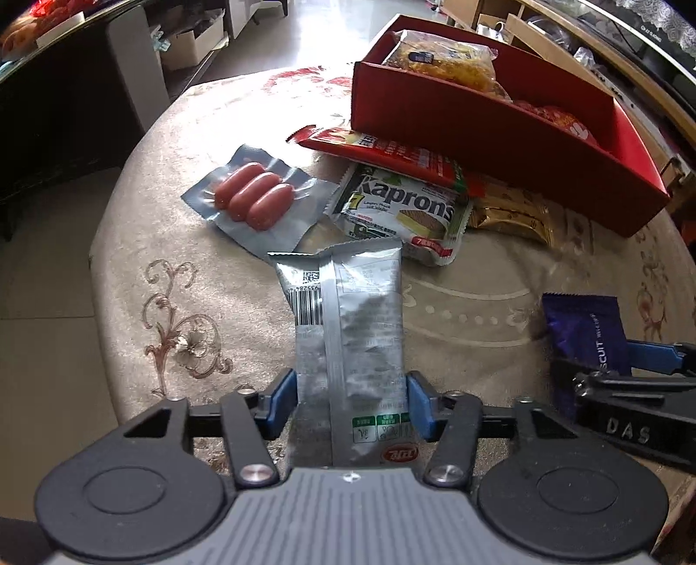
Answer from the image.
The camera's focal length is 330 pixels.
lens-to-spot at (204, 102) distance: 0.254 meters
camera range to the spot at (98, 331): 0.164 meters
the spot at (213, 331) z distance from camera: 0.167 meters
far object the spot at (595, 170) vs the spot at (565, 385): The spot at (595, 170)
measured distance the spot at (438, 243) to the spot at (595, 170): 0.151 meters
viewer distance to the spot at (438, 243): 0.181 meters
